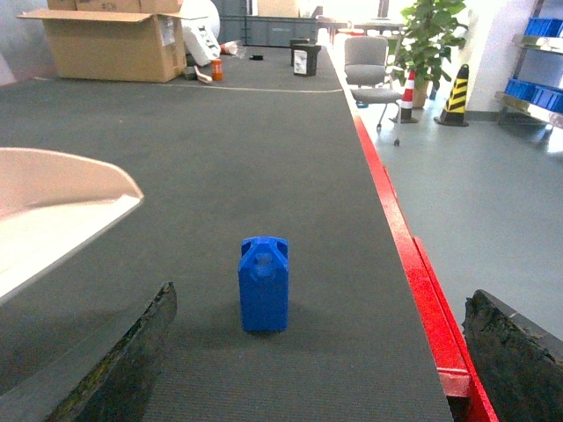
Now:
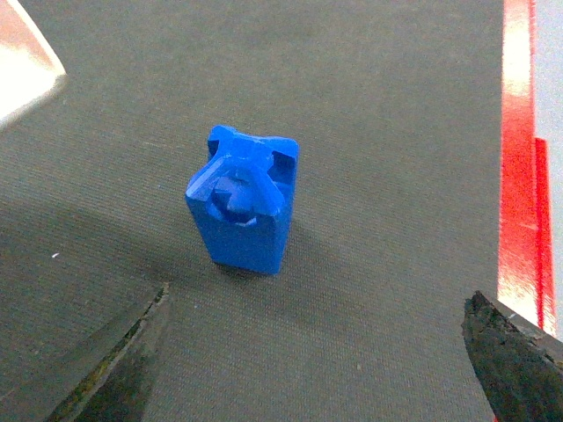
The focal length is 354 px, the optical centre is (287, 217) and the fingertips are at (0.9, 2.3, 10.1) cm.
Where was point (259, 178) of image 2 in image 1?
[275, 251]
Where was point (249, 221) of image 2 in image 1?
[272, 278]
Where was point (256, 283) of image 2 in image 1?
[275, 336]
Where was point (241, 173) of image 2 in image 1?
[266, 251]
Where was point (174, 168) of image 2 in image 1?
[205, 287]
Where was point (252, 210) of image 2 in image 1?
[273, 270]
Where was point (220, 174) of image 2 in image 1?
[256, 252]
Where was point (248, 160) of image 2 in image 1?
[268, 243]
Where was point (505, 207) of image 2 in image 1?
[408, 271]
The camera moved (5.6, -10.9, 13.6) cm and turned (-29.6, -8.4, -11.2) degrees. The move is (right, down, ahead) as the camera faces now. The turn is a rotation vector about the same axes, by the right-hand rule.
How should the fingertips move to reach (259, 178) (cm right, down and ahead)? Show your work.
Match in image 1: (275, 251)
Lens distortion: small
With the camera's turn undone = (275, 251) rotated by (29.6, 8.4, 11.2) degrees = (342, 61)
Shift in y = 61 - 178 = -117 px
Pixels from centre = 61 - 217 = -156 px
Depth = (focal length * move down - pixels from centre * move ahead) / shift = (354 * (-10.9) - (-156) * 13.6) / (-117) = (-3858.6 - (-2121.6)) / (-117) = -1737 / (-117) = 14.8 cm
Right of the camera = (x - centre x) * depth / focal length = (259 - 287) * 14.8 / 354 = -1.2 cm
Down from the camera = (y - centre y) * depth / focal length = (178 - 217) * 14.8 / 354 = -1.6 cm
Offset = (right, down, depth) - fingertips = (-1.2, -1.6, 14.8) - (0.9, 2.3, 10.1) = (-2.1, -3.9, 4.7) cm
Between the fingers? no
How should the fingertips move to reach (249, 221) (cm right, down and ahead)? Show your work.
Match in image 1: (272, 278)
Lens distortion: small
With the camera's turn undone = (272, 278) rotated by (29.6, 8.4, 11.2) degrees = (332, 91)
Shift in y = 91 - 221 = -130 px
Pixels from centre = 91 - 217 = -126 px
Depth = (focal length * move down - pixels from centre * move ahead) / shift = (354 * (-10.9) - (-126) * 13.6) / (-130) = (-3858.6 - (-1713.6)) / (-130) = -2145 / (-130) = 16.5 cm
Right of the camera = (x - centre x) * depth / focal length = (249 - 287) * 16.5 / 354 = -1.8 cm
Down from the camera = (y - centre y) * depth / focal length = (221 - 217) * 16.5 / 354 = 0.2 cm
Offset = (right, down, depth) - fingertips = (-1.8, 0.2, 16.5) - (0.9, 2.3, 10.1) = (-2.7, -2.1, 6.4) cm
Between the fingers? no
